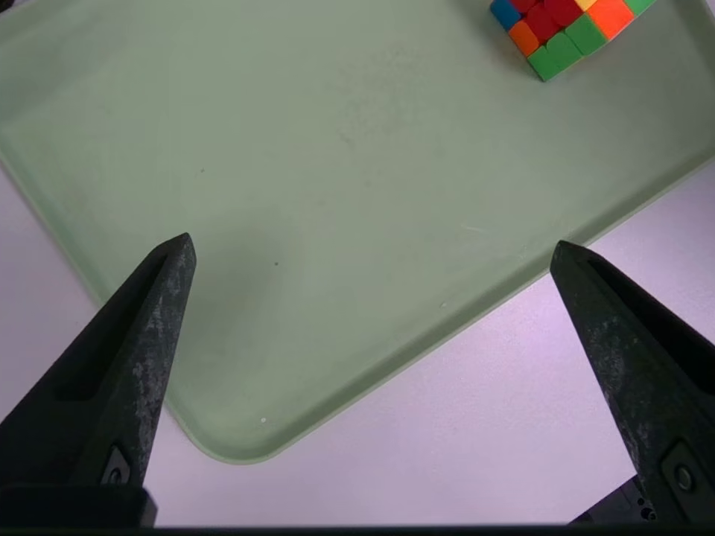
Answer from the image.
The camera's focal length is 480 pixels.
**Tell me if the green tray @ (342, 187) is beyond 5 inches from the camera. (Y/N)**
Y

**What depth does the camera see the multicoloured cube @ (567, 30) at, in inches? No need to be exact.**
10

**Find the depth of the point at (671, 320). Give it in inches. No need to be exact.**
4

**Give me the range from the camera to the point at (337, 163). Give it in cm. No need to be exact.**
27

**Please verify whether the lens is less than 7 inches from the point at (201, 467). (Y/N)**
N

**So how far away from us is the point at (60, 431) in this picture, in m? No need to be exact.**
0.07

